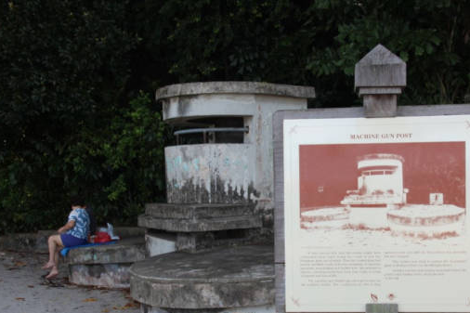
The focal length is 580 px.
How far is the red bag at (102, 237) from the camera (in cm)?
776.4
